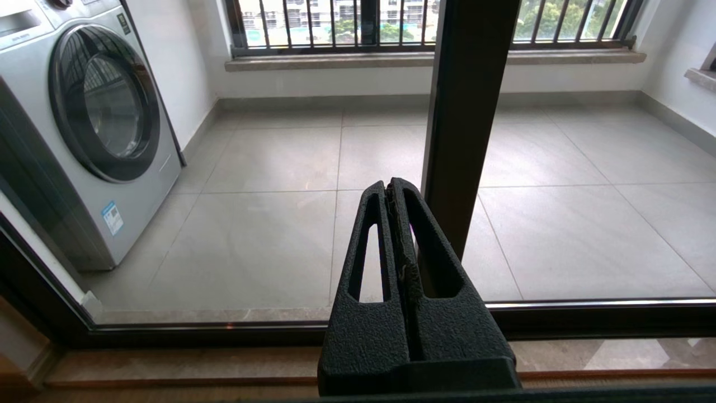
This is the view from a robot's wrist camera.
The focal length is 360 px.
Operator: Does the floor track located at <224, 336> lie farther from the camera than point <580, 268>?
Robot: no
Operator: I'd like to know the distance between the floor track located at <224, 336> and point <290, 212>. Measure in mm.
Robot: My estimate is 613 mm.
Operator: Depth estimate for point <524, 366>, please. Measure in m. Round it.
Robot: Roughly 0.92 m.
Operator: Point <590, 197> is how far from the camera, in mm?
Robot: Point <590, 197> sits about 1542 mm away.
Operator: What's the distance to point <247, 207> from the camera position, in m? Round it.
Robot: I'd say 1.51 m.
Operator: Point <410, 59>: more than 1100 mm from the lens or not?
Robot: yes
